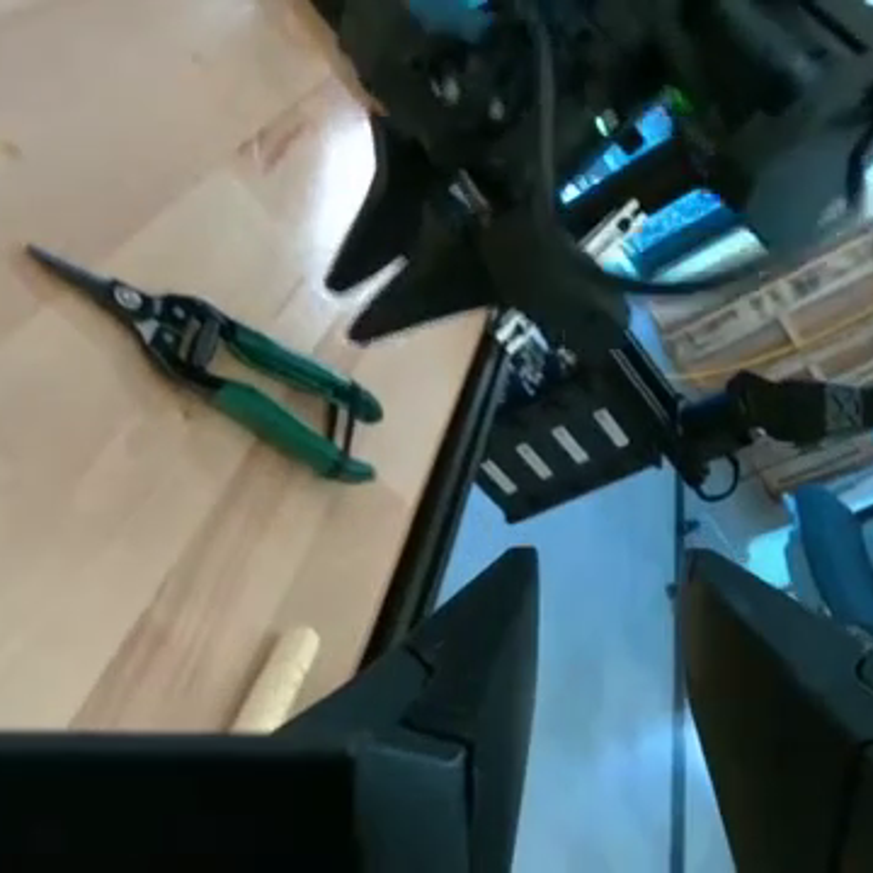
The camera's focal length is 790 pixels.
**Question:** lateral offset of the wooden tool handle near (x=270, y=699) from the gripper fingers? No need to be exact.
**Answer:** It comes to 4 inches left.

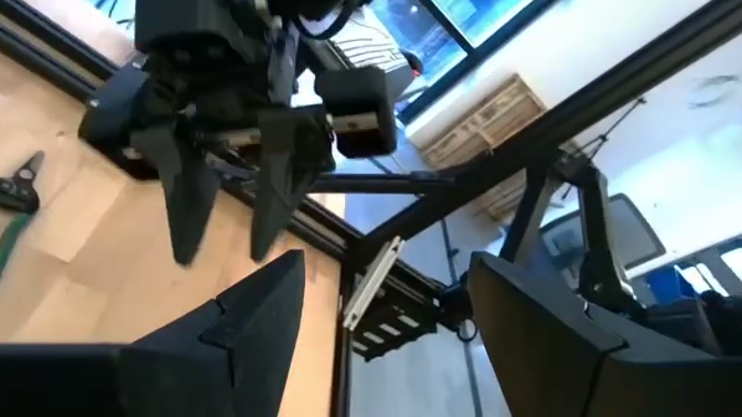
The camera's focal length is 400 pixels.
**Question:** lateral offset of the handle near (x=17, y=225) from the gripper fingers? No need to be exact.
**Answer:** It comes to 12 inches left.

